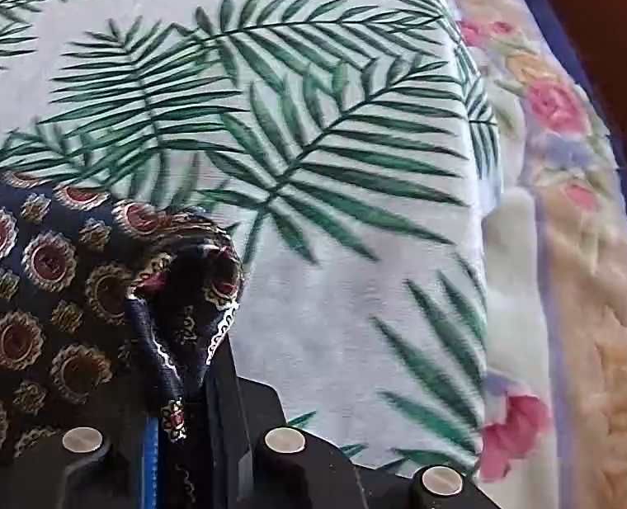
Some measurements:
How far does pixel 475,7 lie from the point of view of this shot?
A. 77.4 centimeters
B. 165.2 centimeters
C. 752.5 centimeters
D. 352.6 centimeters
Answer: A. 77.4 centimeters
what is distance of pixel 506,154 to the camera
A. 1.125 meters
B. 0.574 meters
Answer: B. 0.574 meters
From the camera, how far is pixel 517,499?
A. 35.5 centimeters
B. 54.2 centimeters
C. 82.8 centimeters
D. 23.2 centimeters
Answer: A. 35.5 centimeters
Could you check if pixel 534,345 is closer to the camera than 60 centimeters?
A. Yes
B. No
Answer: A. Yes
